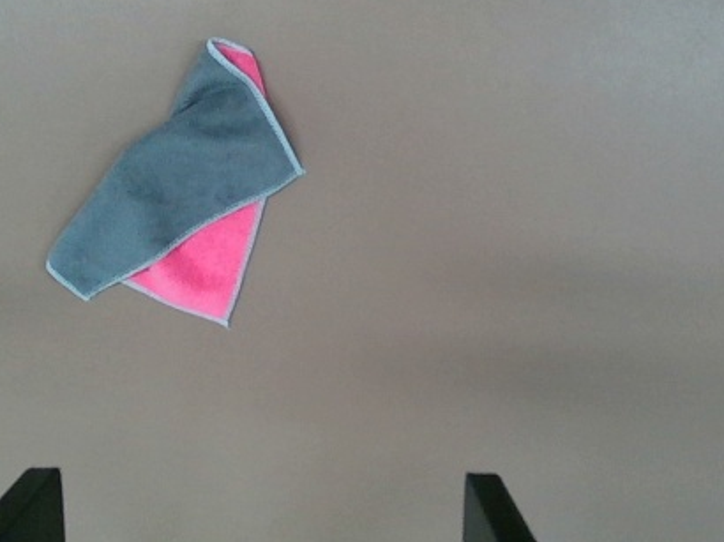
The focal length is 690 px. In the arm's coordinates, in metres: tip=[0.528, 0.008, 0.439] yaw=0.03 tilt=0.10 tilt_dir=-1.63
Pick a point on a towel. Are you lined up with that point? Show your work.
Towel: at (179, 191)
Going straight down, the gripper lands at: (302, 195)
Gap right in the image ≈ -0.105 m
Gap up in the image ≈ 0.006 m
Image right, in the arm's axes = (cos(yaw), sin(yaw)) = (cos(0.03), sin(0.03)) = (1.000, 0.030)
Image up, in the arm's axes = (-sin(yaw), cos(yaw)) = (-0.030, 1.000)
Move = gap right * image right + gap up * image up = -0.105 * (1.000, 0.030) + 0.006 * (-0.030, 1.000) = (-0.105, 0.003) m
Target = tip + move = (0.528, 0.008) + (-0.105, 0.003) = (0.423, 0.011) m
Length of the move = sqrt((-0.105)^2 + 0.003^2) = 0.105 m
Lined up (within 0.02 m)? 0.105 >= 0.02, so no
